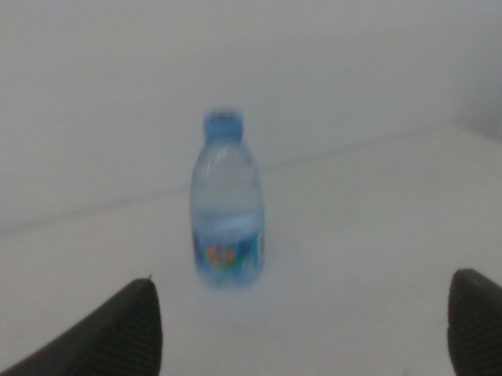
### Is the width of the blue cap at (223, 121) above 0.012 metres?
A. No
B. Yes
B. Yes

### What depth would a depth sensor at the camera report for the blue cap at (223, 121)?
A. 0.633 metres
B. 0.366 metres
B. 0.366 metres

